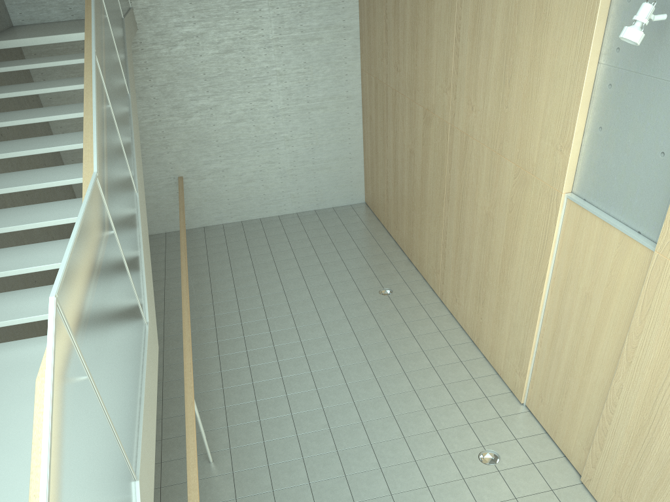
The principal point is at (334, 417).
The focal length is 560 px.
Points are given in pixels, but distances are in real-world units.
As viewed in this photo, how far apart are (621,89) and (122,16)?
560cm

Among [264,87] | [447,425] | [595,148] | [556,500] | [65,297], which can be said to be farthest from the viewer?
[264,87]

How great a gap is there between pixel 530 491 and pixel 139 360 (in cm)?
323

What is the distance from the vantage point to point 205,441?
196 inches

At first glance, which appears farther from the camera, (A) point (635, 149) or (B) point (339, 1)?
(B) point (339, 1)

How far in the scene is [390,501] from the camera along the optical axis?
4.64m

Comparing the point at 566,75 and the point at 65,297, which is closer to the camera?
the point at 65,297

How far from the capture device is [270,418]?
18.2 feet

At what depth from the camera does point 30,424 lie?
323 cm

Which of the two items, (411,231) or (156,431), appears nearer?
(156,431)

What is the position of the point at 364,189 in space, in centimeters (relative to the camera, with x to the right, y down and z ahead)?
(51, -398, 971)

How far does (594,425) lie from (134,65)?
7.86m

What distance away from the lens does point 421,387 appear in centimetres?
577

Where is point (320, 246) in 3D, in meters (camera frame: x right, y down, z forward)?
(-0.22, -2.63, 8.57)

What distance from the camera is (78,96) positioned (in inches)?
314

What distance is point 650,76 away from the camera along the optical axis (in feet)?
10.5

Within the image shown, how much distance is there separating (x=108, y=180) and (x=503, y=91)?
3.29 meters

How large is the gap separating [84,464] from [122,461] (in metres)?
0.52

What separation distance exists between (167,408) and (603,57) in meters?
4.68

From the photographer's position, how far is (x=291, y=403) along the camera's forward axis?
5719 mm

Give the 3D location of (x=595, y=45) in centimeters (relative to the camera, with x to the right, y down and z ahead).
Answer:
(166, -236, 353)

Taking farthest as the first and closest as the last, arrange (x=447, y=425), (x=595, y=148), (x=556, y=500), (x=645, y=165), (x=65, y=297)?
(x=447, y=425)
(x=556, y=500)
(x=595, y=148)
(x=645, y=165)
(x=65, y=297)

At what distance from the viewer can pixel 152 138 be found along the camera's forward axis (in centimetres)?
850
